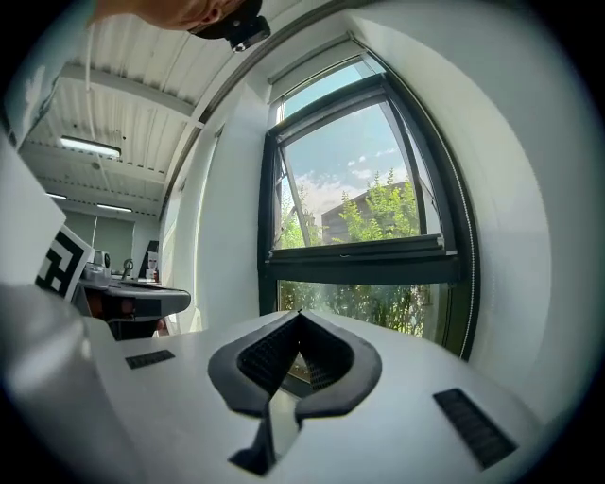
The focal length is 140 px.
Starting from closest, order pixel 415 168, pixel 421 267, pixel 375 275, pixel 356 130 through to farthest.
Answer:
pixel 421 267, pixel 375 275, pixel 415 168, pixel 356 130

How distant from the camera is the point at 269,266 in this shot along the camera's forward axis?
2.150 feet

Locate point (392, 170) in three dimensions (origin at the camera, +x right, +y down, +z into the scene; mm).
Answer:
(430, -321, 569)

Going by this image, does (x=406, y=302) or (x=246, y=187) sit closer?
(x=406, y=302)

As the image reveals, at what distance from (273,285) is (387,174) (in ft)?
2.57

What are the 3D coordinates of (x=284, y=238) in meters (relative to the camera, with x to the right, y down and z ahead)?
(-0.094, -0.003, 0.805)

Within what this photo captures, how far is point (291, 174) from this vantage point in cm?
85.3

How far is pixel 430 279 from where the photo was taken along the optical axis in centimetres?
30.8

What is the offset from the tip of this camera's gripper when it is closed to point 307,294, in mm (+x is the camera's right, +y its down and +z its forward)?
(42, 228, 597)

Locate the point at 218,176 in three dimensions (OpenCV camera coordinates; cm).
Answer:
(-33.6, -25.9, 51.8)

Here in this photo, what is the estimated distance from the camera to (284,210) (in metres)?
0.83

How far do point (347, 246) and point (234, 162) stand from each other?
1.993 ft

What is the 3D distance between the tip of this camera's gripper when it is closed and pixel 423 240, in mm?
409

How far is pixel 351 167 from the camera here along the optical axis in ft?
2.20

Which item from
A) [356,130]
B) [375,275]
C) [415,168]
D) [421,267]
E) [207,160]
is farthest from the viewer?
[207,160]

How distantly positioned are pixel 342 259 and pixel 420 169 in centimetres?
50.6

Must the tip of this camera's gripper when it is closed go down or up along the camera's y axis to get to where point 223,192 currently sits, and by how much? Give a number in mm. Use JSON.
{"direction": "up", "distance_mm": 245}

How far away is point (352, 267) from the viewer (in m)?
0.44

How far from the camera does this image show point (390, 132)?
0.53 metres

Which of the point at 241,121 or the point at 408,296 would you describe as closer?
the point at 408,296

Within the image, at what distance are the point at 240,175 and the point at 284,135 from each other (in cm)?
41.9

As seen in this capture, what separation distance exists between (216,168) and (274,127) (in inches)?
19.31

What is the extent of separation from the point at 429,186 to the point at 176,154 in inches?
115.83

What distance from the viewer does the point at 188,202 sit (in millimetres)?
1137

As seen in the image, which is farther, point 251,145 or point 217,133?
point 217,133

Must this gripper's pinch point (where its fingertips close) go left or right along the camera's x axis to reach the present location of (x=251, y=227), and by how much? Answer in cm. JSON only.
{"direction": "left", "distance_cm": 21.9}

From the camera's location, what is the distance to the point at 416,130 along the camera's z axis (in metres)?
0.33
